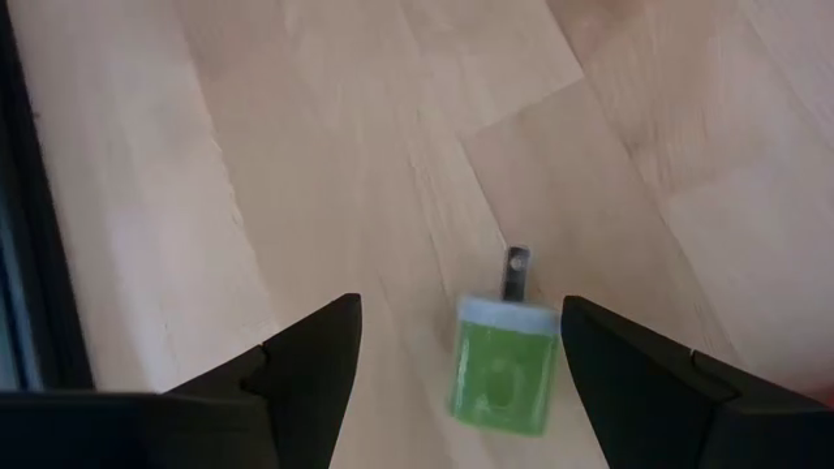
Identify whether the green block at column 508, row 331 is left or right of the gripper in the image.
Confirmed: right.

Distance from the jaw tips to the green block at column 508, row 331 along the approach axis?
0.011 metres.

